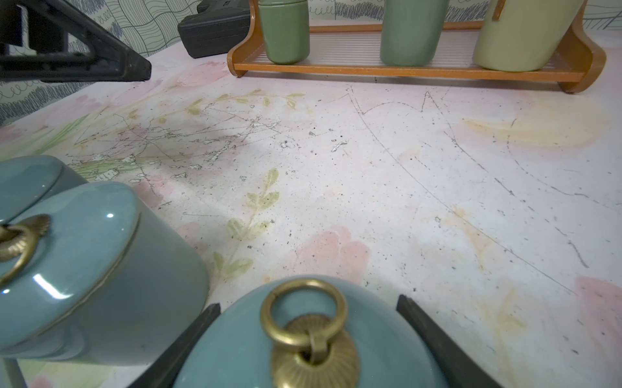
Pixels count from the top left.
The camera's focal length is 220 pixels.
Prompt: When you look at this photo, can you tell me which of the two, pixel column 251, row 21 or pixel column 110, row 289, is positioned farther away from the camera that took it?
Response: Pixel column 251, row 21.

Prompt: How far is pixel column 374, row 290 from where the picture was taken?
Response: About 15.5 centimeters.

Prompt: How much further from the camera does pixel column 550, row 313 appear to be than pixel column 84, row 17?
Response: About 2.2 centimeters.

Prompt: Tell me the distance from the camera to pixel column 178, row 100.
Response: About 38.1 centimeters.

